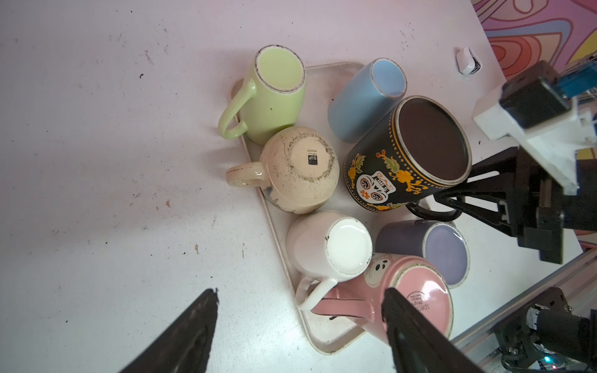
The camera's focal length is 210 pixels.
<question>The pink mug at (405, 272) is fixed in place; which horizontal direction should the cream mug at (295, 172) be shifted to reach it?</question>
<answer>right</answer>
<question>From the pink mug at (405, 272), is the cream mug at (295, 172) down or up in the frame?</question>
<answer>up</answer>
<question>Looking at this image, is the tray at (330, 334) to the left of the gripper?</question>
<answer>Nope.</answer>
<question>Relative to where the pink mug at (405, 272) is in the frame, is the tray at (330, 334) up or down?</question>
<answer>down</answer>
